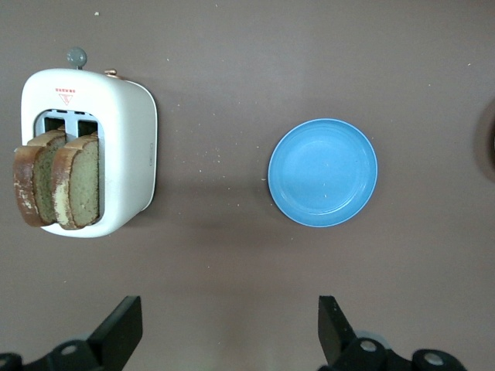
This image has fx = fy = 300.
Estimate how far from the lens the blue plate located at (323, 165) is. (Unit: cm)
Approximately 55cm.
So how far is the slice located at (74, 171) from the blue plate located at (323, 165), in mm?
It comes to 398mm.
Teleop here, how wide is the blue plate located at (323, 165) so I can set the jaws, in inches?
Approximately 8in.
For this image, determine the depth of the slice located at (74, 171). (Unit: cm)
Somewhere near 33cm.
